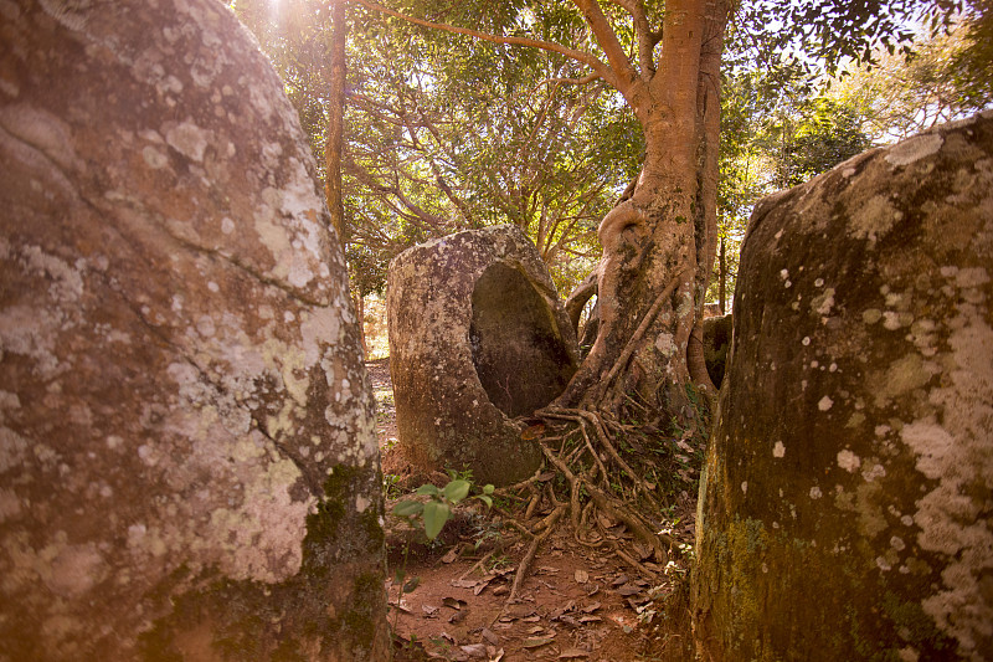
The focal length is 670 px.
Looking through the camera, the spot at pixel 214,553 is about 5.5 ft away.
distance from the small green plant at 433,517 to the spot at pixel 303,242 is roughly 2.7 ft
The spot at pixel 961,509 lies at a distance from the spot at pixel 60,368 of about 7.3 ft.
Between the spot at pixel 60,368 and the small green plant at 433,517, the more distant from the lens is the small green plant at 433,517.
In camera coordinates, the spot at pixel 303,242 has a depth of 6.0 ft.
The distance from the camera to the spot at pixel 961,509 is 5.4 ft.
